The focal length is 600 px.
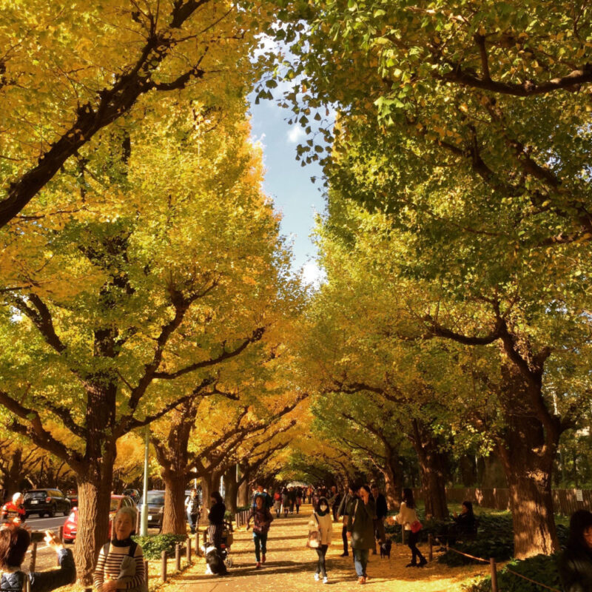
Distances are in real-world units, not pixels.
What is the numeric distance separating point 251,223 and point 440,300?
4.36m

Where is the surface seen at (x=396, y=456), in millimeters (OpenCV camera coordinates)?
(4873, 7787, 29344)

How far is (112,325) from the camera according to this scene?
1150 cm

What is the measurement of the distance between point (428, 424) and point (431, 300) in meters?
9.04

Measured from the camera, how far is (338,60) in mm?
6750

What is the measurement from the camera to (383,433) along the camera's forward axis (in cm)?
2672

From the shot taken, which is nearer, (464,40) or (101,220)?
(464,40)

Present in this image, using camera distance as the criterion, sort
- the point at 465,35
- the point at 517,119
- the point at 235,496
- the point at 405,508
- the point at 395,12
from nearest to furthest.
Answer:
1. the point at 395,12
2. the point at 465,35
3. the point at 517,119
4. the point at 405,508
5. the point at 235,496

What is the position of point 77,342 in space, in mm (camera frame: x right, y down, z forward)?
(-4324, 914, 11938)

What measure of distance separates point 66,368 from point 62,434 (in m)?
32.7

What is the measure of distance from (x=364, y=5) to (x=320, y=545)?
10.3 meters

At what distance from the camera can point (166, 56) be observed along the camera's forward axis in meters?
6.56

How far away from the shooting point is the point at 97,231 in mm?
11148

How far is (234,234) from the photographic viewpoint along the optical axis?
12.4m

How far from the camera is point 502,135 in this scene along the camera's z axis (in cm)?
701

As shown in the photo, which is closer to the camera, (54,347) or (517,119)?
(517,119)

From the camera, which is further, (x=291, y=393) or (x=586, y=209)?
(x=291, y=393)

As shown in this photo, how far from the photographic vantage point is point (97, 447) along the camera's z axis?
11969 mm

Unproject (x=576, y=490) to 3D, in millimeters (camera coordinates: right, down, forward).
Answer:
(11207, 7752, 24094)

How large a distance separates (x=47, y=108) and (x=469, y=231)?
18.2ft

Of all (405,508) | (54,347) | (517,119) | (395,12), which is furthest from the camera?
(405,508)

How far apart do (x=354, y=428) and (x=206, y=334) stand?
57.0 ft

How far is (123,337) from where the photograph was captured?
1183cm
